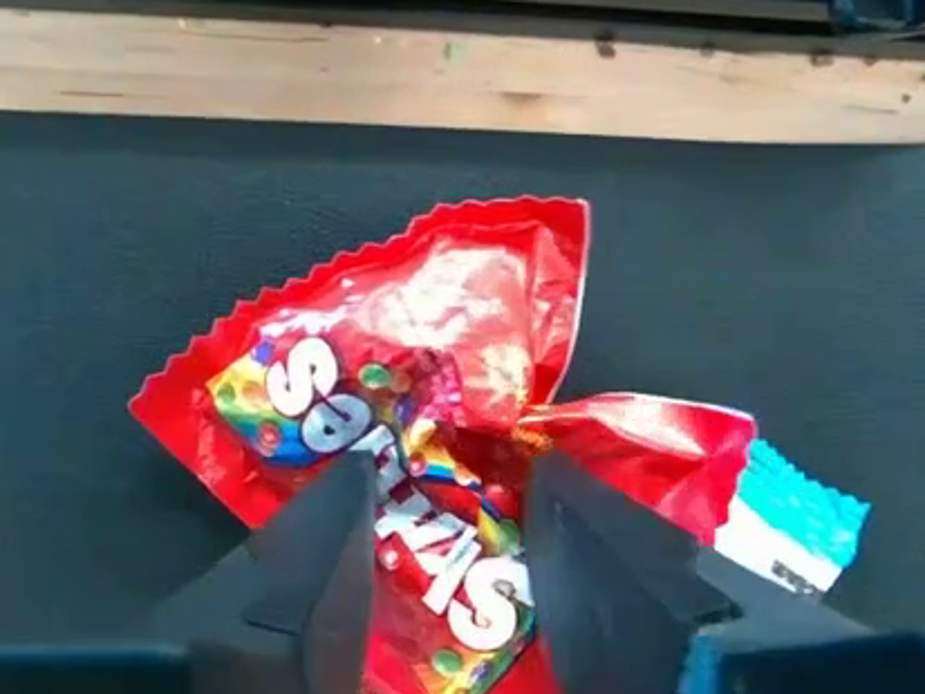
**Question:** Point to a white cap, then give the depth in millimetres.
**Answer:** I don't see a white cap.

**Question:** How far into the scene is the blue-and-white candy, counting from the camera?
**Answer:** 105 millimetres

